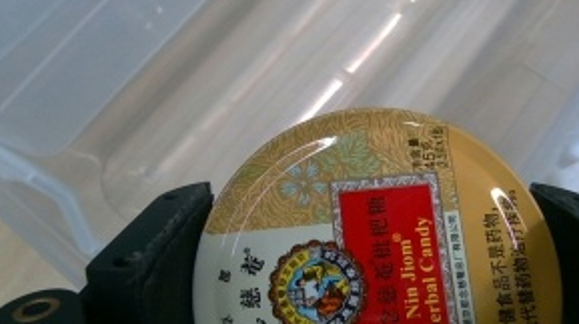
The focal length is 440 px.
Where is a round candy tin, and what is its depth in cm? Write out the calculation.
Pixel: (379, 279)
Edges: (197, 265), (555, 265)
Apparent size = 555 − 197 = 358 px
Real size ≈ 6.5 cm
Distance from the camera = focal length × real size / apparent size = 440 × 6.5 / 358 = 8.0 cm
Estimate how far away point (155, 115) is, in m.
0.255
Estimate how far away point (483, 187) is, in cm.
8.0
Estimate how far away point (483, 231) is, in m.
0.079
